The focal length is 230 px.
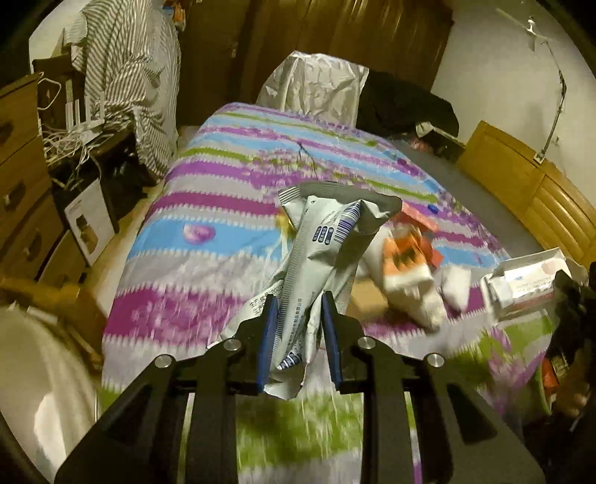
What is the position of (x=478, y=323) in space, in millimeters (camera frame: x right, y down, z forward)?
(285, 124, 268)

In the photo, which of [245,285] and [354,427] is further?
[245,285]

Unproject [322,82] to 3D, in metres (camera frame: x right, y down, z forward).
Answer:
(0.157, -1.126, 1.269)

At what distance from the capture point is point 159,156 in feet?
3.49

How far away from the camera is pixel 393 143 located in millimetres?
1307

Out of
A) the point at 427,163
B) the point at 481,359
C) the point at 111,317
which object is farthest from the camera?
the point at 427,163

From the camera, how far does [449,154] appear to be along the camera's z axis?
4.958 ft

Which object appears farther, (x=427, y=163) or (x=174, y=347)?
(x=427, y=163)

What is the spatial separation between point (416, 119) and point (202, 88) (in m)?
2.06

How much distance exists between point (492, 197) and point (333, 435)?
1.75m

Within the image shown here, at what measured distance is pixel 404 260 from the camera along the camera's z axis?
0.774 feet

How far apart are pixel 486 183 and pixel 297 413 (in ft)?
6.38

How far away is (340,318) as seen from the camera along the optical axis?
91 mm

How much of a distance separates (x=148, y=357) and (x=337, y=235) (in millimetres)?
175

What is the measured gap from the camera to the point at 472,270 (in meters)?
0.40

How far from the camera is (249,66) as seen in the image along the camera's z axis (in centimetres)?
144.9

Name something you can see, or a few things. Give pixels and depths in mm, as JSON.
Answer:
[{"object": "bed", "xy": [231, 156], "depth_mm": 464}, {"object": "crumpled silver wrapper", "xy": [320, 238], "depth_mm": 115}]

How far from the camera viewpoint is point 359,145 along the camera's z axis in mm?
894
